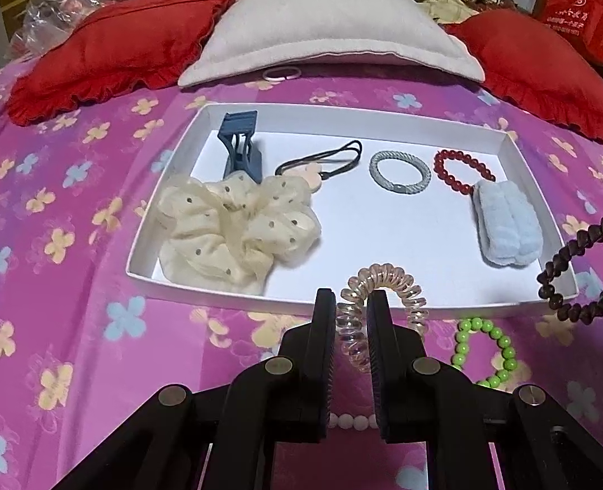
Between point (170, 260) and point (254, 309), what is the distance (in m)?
0.072

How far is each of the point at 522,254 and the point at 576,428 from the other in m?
0.226

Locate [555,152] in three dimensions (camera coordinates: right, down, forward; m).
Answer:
(0.334, -0.119, 0.354)

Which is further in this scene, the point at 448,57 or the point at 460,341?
the point at 448,57

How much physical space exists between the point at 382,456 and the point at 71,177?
1.276 ft

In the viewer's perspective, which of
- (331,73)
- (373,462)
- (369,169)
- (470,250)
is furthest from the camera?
(331,73)

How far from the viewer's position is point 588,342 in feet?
0.680

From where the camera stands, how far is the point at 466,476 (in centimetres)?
4.6

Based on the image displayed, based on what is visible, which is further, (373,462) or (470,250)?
(470,250)

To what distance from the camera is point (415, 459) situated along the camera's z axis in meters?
0.176

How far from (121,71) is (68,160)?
165 millimetres

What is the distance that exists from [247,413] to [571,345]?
273mm

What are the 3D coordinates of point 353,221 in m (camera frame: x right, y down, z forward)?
(0.043, -0.020, 0.282)

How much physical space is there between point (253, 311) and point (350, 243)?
93 millimetres

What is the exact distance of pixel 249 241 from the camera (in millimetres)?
225

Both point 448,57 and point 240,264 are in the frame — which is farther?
point 448,57

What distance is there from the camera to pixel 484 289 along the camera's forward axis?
244 mm

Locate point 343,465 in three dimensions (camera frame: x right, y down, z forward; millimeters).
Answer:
(21, 133, 177)

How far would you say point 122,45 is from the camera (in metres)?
0.393

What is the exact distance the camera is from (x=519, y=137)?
359mm

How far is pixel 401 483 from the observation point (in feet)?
0.548

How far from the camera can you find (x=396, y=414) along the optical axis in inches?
2.70

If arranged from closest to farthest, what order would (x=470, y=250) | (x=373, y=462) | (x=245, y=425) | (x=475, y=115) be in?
(x=245, y=425) → (x=373, y=462) → (x=470, y=250) → (x=475, y=115)
